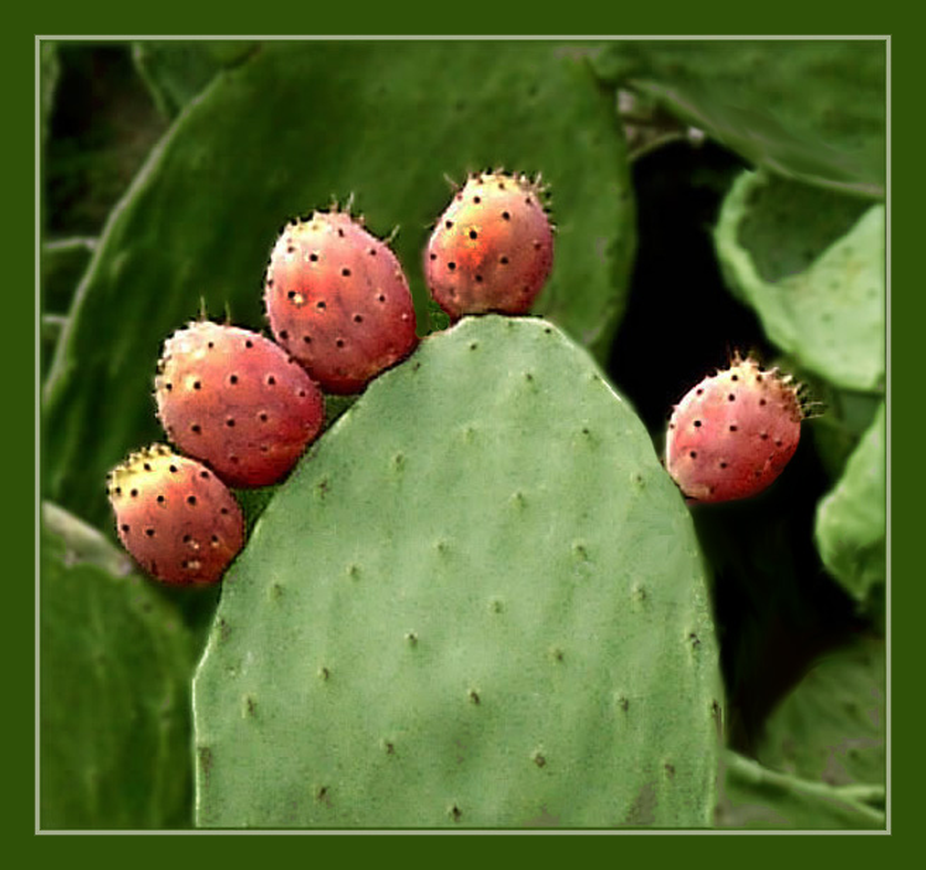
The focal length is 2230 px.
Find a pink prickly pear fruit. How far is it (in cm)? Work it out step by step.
Location: (339, 301)
Endpoints: (305, 221), (370, 380)
Size in the image = sqrt((370 - 305)^2 + (380 - 221)^2) = 172 px
Actual size ≈ 6.5 cm
Depth = focal length * actual size / size in the image = 2230 * 6.5 / 172 = 84.3 cm
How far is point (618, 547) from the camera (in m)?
0.822
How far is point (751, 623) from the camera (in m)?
1.248
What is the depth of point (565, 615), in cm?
82.0
